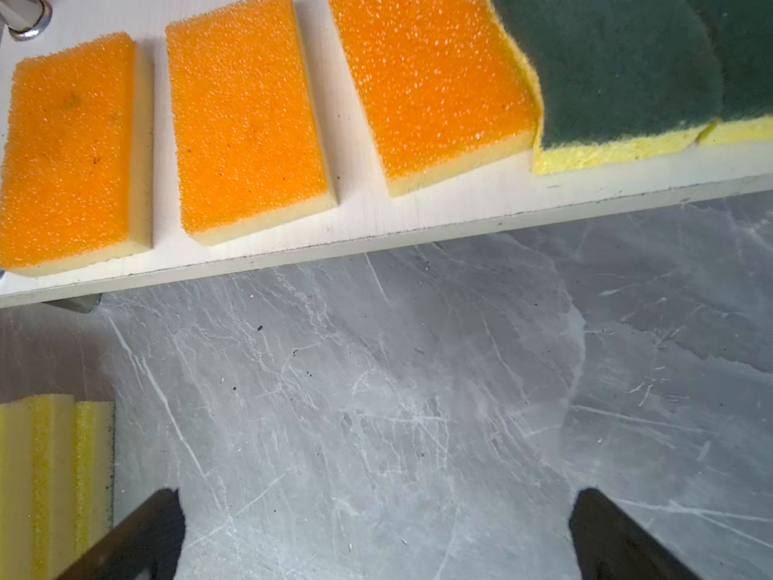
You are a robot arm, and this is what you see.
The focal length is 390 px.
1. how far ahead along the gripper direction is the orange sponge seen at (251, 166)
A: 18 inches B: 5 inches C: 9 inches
B: 5 inches
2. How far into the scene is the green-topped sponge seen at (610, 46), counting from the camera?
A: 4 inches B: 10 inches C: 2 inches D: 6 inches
D: 6 inches
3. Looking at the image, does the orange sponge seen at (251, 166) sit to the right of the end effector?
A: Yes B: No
B: No
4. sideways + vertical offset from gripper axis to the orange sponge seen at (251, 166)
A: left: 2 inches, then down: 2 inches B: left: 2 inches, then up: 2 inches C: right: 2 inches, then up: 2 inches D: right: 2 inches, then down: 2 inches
B: left: 2 inches, then up: 2 inches
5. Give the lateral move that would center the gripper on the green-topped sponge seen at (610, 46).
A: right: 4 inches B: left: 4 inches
A: right: 4 inches
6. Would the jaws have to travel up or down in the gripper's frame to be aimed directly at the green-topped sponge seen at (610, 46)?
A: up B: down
A: up
